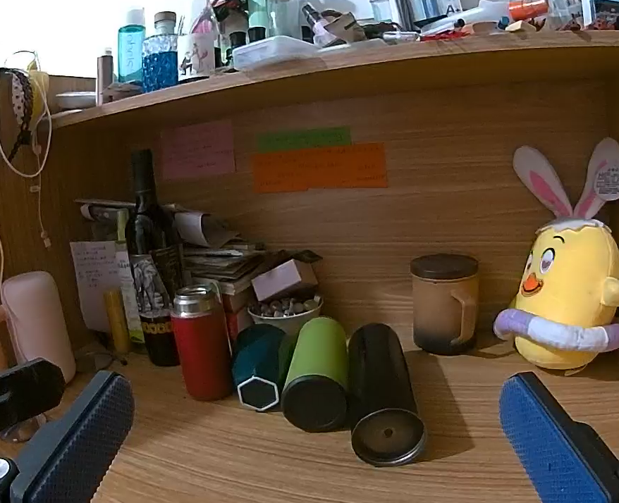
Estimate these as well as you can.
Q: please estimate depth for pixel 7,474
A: ~6.3 centimetres
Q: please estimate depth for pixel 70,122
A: ~51.2 centimetres
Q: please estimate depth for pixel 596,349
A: ~36.8 centimetres
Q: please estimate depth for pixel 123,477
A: ~34.0 centimetres
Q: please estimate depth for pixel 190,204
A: ~73.1 centimetres
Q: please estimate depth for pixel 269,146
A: ~65.5 centimetres
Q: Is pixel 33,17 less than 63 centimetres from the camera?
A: nope
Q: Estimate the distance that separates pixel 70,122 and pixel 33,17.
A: ~60.7 centimetres
